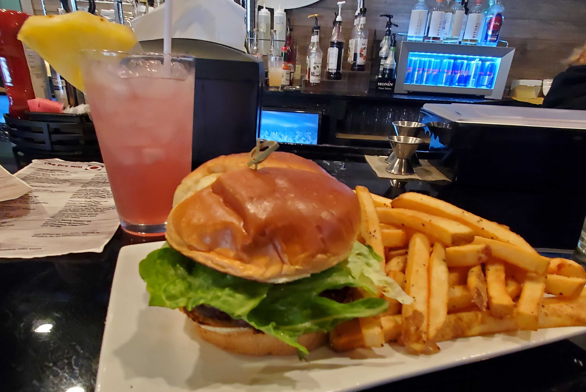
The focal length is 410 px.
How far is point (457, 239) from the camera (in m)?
0.282
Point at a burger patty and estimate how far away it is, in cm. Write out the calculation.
Location: (231, 322)
Edges: (191, 319), (347, 295)
Size in the image = sqrt((347 - 191)^2 + (319 - 295)^2) = 158 px
Real size ≈ 8.9 cm
Distance = focal length * real size / size in the image = 410 * 8.9 / 158 = 23.1 cm
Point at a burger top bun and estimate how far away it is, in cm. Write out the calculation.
Location: (268, 221)
Edges: (167, 227), (359, 216)
Size in the image = sqrt((359 - 167)^2 + (227 - 216)^2) = 192 px
Real size ≈ 10.5 cm
Distance = focal length * real size / size in the image = 410 * 10.5 / 192 = 22.4 cm
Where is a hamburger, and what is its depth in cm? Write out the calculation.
Location: (266, 255)
Edges: (167, 238), (409, 299)
Size in the image = sqrt((409 - 167)^2 + (299 - 238)^2) = 250 px
Real size ≈ 14.0 cm
Distance = focal length * real size / size in the image = 410 * 14.0 / 250 = 23.0 cm
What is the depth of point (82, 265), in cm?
30.7
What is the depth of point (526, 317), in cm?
24.7
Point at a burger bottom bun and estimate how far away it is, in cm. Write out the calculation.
Location: (251, 340)
Edges: (186, 330), (324, 343)
Size in the image = sqrt((324 - 186)^2 + (343 - 330)^2) = 139 px
Real size ≈ 8.0 cm
Distance = focal length * real size / size in the image = 410 * 8.0 / 139 = 23.6 cm
